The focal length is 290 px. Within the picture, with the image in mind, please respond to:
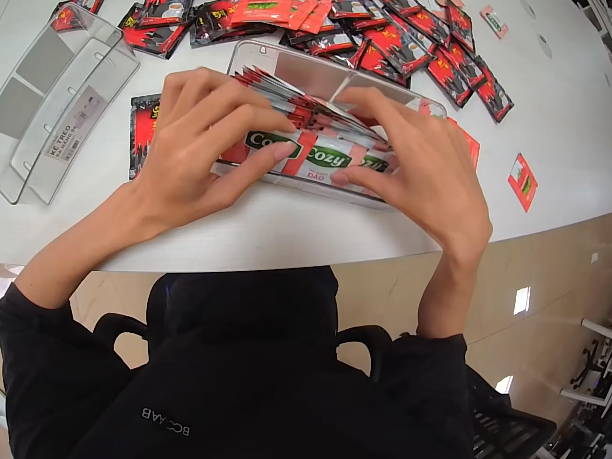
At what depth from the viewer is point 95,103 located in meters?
0.216

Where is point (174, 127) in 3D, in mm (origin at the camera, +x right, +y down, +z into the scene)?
(-82, -63, 157)

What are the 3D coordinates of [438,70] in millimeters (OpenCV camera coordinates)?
(193, -216, 329)

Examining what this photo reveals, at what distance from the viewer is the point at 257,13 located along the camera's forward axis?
0.246 m

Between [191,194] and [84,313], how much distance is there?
107.0cm

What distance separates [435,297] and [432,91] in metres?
0.265

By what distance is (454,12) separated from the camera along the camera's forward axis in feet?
1.060

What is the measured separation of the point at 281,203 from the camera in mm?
292

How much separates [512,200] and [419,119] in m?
0.315

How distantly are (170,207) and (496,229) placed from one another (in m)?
0.438

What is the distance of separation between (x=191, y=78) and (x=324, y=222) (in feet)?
0.639

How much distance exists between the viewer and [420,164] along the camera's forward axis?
19.2 cm

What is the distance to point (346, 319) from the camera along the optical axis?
117.2cm

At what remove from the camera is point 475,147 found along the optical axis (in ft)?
1.133

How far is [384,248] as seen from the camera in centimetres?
32.0

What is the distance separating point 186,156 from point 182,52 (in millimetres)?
200

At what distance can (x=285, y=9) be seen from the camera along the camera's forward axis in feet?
0.828

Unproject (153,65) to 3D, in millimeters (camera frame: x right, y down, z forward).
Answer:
(-169, -183, 251)
